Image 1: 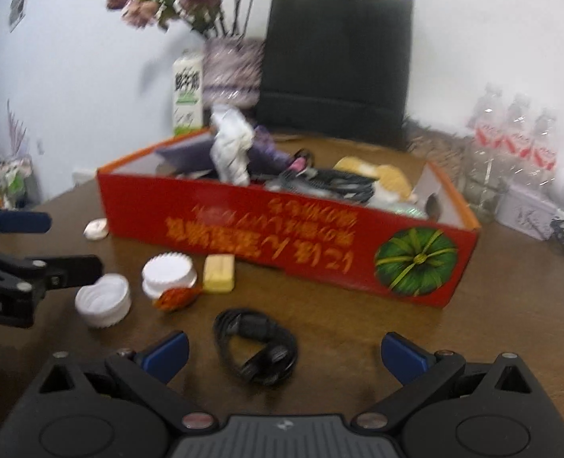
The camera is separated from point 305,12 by 41.7 centimeters.
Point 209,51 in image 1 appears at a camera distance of 50.1 centimeters.
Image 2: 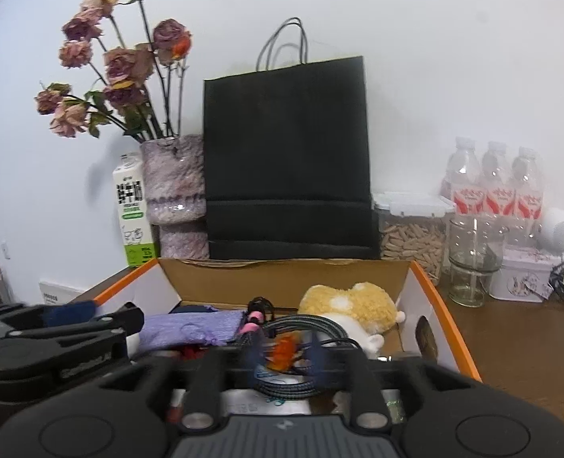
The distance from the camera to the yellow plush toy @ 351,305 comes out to 26.8 centimeters.
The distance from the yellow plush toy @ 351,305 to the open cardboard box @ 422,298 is 7.2 centimeters.
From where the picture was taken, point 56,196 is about 77.2 centimeters away.
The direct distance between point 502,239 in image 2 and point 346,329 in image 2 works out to 31.8 centimeters.
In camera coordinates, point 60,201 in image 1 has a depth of 37.4 centimeters.
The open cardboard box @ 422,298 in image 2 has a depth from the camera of 25.8 centimeters.
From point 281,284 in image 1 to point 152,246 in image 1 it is 13.3 centimeters.
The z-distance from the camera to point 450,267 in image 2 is 36.5 centimeters.
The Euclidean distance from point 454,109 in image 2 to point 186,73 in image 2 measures 51.8 centimeters.
